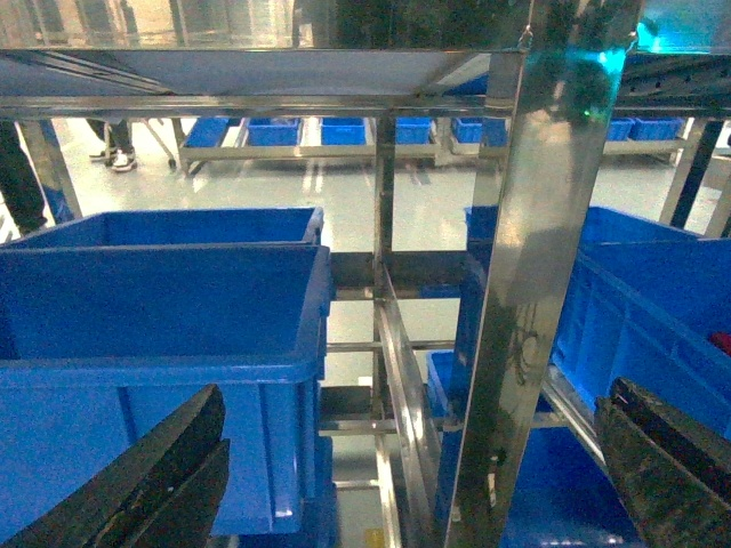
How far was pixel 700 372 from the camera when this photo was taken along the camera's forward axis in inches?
14.19

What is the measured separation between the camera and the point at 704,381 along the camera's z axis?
357 millimetres

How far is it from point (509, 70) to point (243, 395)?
0.271m

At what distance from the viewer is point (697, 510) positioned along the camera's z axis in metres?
0.073

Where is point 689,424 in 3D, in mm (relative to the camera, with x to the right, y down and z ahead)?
(57, 25, 84)

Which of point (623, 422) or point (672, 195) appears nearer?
point (623, 422)

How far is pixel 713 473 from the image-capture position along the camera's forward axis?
7.4 centimetres

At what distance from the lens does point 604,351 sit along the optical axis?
51.0 centimetres

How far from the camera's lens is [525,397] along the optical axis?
240 mm

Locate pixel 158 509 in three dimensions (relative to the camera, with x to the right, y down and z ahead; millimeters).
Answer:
(-37, 38, 78)

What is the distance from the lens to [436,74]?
0.279m

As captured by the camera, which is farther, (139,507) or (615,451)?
(615,451)

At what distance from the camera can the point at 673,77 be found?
1.275 feet

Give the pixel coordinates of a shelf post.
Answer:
(538, 285)

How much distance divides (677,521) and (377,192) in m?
0.910

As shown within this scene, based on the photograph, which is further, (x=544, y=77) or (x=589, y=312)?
(x=589, y=312)

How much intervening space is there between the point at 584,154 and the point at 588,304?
40.9 centimetres

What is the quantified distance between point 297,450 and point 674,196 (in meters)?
1.010
